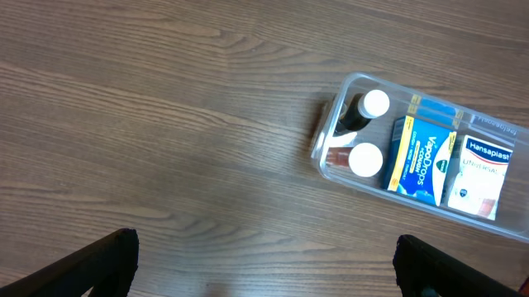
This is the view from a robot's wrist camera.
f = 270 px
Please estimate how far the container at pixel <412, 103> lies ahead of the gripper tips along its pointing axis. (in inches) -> Around 11.1 in to go.
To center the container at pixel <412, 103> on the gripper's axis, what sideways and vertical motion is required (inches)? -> It's 7.8 in right and 1.2 in down in the gripper's frame.
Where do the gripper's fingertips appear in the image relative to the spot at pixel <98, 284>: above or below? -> The gripper's fingertips appear above the spot at pixel <98, 284> in the image.
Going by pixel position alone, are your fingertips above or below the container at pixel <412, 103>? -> In the picture, the fingertips are below the container at pixel <412, 103>.
